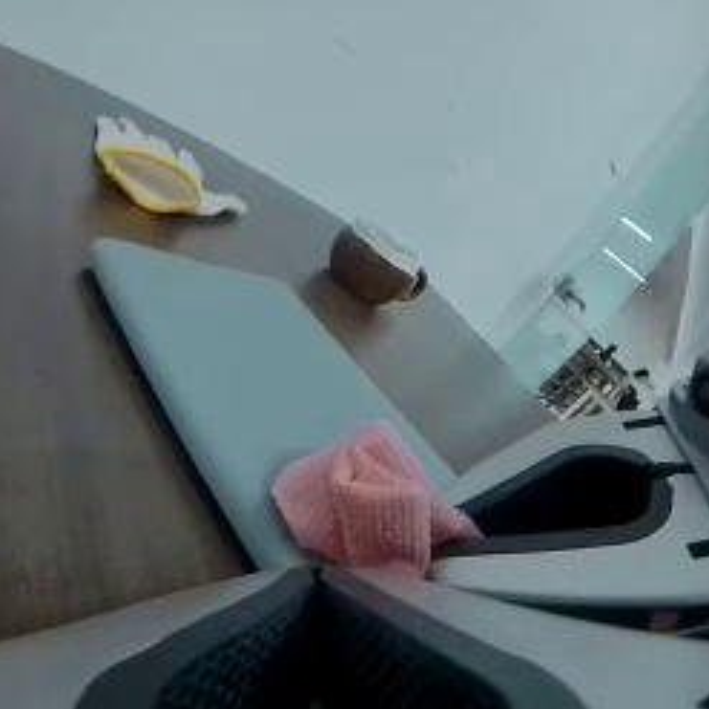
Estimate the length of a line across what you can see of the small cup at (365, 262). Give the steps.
Physical span ~ 11.3 cm
Edge pixels: (333, 238), (411, 297)
Apparent span = sqrt((411 - 333)**2 + (297 - 238)**2) = 98 px
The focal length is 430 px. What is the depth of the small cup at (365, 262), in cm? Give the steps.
Depth = focal length * physical span / apparent span = 430 * 11.3 / 98 = 49.6 cm
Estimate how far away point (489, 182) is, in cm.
102.1
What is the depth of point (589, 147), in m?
1.121
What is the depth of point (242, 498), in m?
0.143
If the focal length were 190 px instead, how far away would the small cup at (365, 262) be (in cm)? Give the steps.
Depth = focal length * physical span / apparent span = 190 * 11.3 / 98 = 21.9 cm
